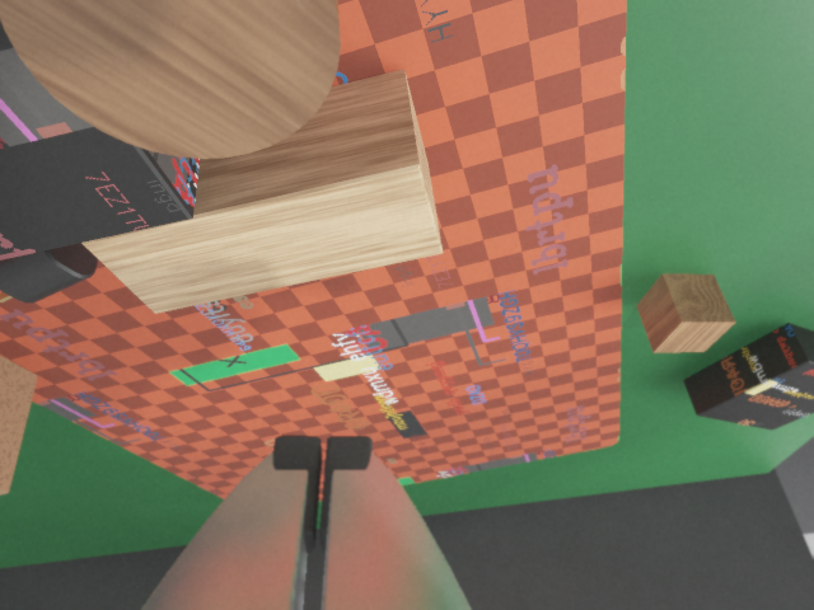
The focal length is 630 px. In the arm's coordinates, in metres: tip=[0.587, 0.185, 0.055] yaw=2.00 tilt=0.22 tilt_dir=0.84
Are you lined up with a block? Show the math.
Block: at (294, 207)
Spot straight below the gripper: (312, 37)
Gap right in the image ~ -0.009 m
Gap up in the image ~ -0.026 m
Image right, in the arm's axes = (cos(yaw), sin(yaw)) = (cos(2.00), sin(2.00)) = (-0.416, 0.909)
Image up, in the arm's axes = (-sin(yaw), cos(yaw)) = (-0.909, -0.416)
Move = gap right * image right + gap up * image up = -0.009 * (-0.416, 0.909) + (-0.026) * (-0.909, -0.416) = (0.027, 0.003) m
Target = tip + move = (0.587, 0.185) + (0.027, 0.003) = (0.614, 0.188) m
Distance to move = sqrt(0.027**2 + 0.003**2) = 0.027 m
Lined up (within 0.02 m)? 0.027 >= 0.02, so no
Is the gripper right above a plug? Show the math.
Plug: at (45, 272)
Spot straight below the gripper: (312, 37)
Gap right in the image ~ -0.105 m
Gap up in the image ~ -0.077 m
Image right, in the arm's axes = (cos(yaw), sin(yaw)) = (cos(2.00), sin(2.00)) = (-0.416, 0.909)
Image up, in the arm's axes = (-sin(yaw), cos(yaw)) = (-0.909, -0.416)
Move = gap right * image right + gap up * image up = -0.105 * (-0.416, 0.909) + (-0.077) * (-0.909, -0.416) = (0.114, -0.063) m
Target = tip + move = (0.587, 0.185) + (0.114, -0.063) = (0.701, 0.122) m
Distance to move = sqrt(0.114**2 + (-0.063)**2) = 0.130 m
Lined up (within 0.02 m)? 0.130 >= 0.02, so no
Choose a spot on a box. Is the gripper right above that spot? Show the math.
Box: at (759, 381)
Spot straight below the gripper: (312, 37)
Gap right in the image ~ 0.250 m
Gap up in the image ~ -0.218 m
Image right, in the arm's axes = (cos(yaw), sin(yaw)) = (cos(2.00), sin(2.00)) = (-0.416, 0.909)
Image up, in the arm's axes = (-sin(yaw), cos(yaw)) = (-0.909, -0.416)
Move = gap right * image right + gap up * image up = 0.250 * (-0.416, 0.909) + (-0.218) * (-0.909, -0.416) = (0.094, 0.318) m
Target = tip + move = (0.587, 0.185) + (0.094, 0.318) = (0.681, 0.503) m
Distance to move = sqrt(0.094**2 + 0.318**2) = 0.332 m
Lined up (within 0.02 m)? 0.332 >= 0.02, so no
